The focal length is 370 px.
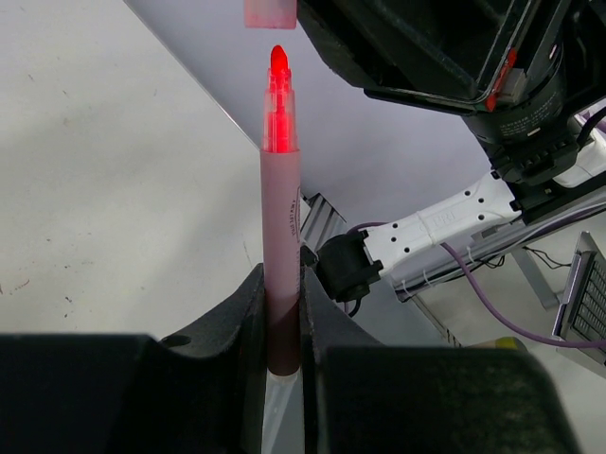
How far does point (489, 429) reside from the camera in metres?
0.030

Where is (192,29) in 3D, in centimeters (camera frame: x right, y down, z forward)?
(-20.8, -38.2, 70.3)

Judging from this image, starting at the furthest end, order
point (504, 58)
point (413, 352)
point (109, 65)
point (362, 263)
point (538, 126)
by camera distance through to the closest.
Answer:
point (109, 65) → point (362, 263) → point (538, 126) → point (504, 58) → point (413, 352)

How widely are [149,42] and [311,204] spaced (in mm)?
427

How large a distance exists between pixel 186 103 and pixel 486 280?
28.83 inches

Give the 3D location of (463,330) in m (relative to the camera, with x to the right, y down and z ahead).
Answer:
(0.436, 0.272, 0.992)

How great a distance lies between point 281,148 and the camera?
95 mm

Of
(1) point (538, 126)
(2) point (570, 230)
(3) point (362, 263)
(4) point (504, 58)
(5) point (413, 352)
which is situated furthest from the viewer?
(2) point (570, 230)

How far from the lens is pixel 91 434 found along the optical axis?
30mm

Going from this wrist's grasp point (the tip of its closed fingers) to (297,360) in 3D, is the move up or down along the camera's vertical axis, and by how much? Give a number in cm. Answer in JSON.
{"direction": "down", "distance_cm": 2.5}

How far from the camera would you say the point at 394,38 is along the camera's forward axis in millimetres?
96

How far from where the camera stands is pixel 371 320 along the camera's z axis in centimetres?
73.1

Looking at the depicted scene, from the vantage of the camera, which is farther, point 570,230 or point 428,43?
point 570,230

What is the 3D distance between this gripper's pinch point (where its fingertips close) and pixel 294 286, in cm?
3.7

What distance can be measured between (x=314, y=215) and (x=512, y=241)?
0.390 metres

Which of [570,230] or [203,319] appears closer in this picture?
[203,319]

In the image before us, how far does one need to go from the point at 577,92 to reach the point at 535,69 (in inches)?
4.54

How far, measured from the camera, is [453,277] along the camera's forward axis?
80.3cm

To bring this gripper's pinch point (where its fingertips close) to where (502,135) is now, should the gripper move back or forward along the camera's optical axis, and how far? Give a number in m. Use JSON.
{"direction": "forward", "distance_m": 0.067}

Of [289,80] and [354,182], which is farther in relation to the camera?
[354,182]

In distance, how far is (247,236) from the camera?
0.578 m

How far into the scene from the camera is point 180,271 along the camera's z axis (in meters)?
0.454

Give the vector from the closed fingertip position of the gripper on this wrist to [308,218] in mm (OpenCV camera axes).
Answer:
(19, -41, 593)

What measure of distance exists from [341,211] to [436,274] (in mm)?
254

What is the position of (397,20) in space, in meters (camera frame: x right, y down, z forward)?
(0.024, -0.053, 0.092)

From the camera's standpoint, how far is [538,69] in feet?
0.421

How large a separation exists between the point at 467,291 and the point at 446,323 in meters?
0.123
